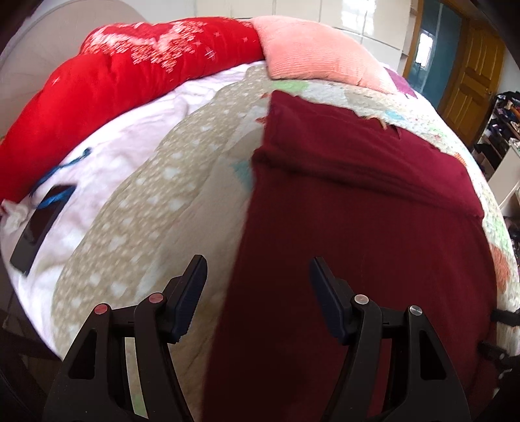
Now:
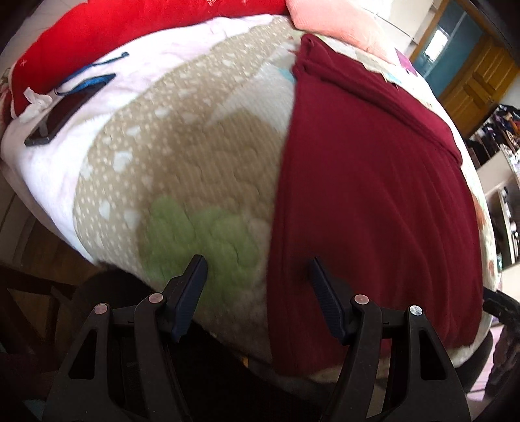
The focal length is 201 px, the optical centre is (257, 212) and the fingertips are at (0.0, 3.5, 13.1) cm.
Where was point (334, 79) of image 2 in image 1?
[305, 168]
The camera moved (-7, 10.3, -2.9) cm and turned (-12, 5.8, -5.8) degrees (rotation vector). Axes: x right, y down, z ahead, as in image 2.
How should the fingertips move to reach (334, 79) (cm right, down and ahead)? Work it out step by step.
Match in image 1: (305, 168)
Lens distortion: too large to triangulate
Depth ≈ 22.0 cm
Right of the camera ≈ 10.7 cm
Down from the camera ≈ -18.7 cm
From the fingertips = (right, down, depth) - fingertips = (10.7, -18.7, 22.0) - (0.0, 3.5, 13.1) = (10.7, -22.2, 8.9) cm
Is that point where the fingertips would close? no
